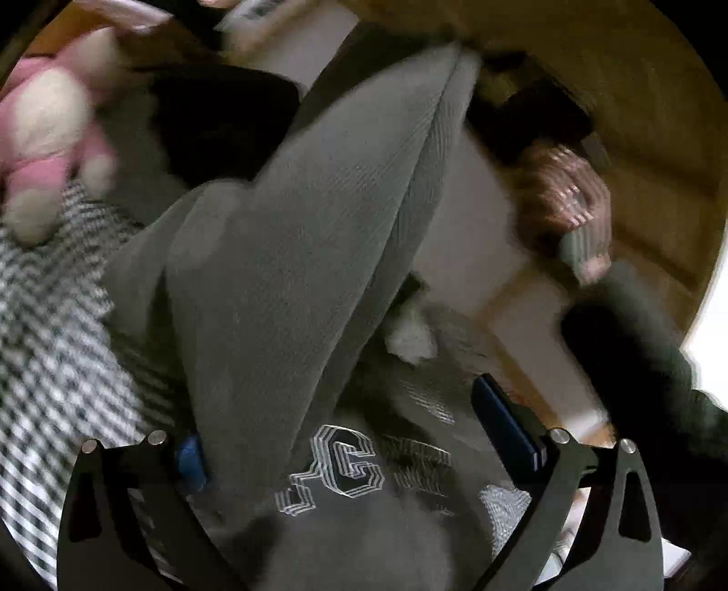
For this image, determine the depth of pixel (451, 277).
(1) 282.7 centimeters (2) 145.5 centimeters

2

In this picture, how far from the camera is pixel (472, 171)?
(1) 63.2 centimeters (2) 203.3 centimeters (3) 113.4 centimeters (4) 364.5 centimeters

3

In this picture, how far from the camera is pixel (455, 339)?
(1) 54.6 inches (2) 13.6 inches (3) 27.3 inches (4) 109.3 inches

1

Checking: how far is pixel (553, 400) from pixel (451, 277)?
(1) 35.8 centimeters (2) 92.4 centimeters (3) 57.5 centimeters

2

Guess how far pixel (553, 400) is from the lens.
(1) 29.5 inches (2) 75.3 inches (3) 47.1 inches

3

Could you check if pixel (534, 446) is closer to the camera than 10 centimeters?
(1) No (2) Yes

2

